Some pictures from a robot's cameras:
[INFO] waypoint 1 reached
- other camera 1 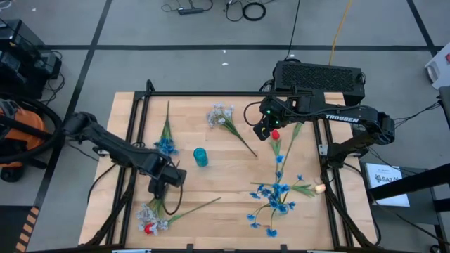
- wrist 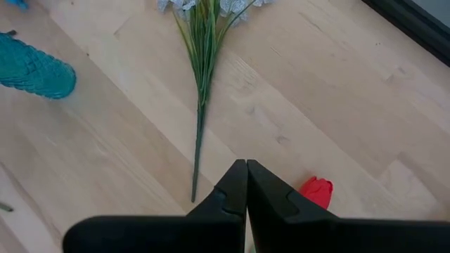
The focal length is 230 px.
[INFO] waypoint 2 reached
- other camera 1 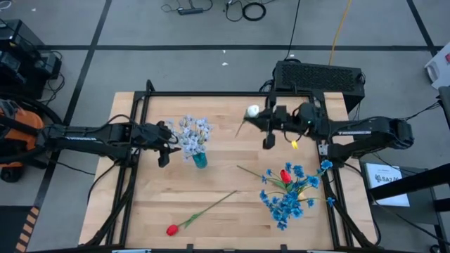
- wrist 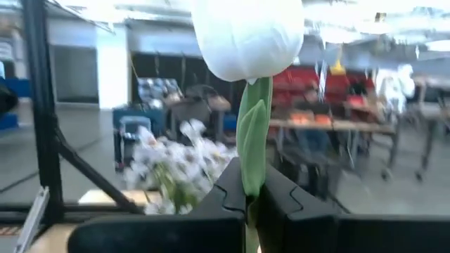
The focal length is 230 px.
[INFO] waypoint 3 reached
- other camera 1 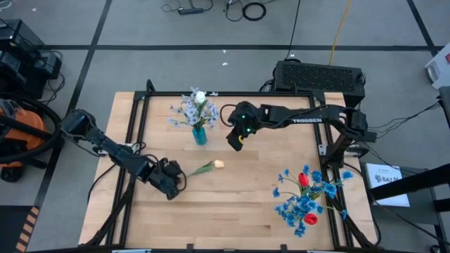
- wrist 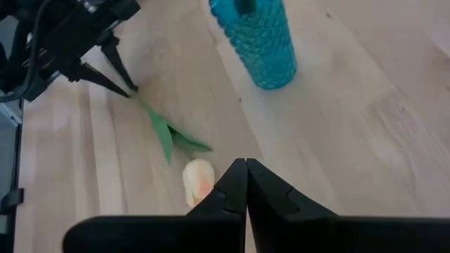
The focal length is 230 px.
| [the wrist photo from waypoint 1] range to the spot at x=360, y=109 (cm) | 27.0 |
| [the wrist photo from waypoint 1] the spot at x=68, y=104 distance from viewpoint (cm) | 31.1 |
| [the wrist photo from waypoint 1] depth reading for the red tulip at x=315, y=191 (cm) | 24.5 |
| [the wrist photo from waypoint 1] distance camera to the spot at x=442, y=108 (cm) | 26.1 |
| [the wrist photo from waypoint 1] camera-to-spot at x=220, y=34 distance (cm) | 29.2 |
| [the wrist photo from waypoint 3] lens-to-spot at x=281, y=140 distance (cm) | 23.6 |
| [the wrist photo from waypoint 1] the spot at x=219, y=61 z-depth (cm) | 29.5 |
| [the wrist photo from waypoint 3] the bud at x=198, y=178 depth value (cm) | 25.6 |
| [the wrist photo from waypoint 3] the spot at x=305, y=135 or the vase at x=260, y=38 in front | vase at x=260, y=38 |
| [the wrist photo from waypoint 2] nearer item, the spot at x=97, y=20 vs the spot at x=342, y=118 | spot at x=342, y=118 |
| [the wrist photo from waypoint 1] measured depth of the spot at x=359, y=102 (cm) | 27.2 |
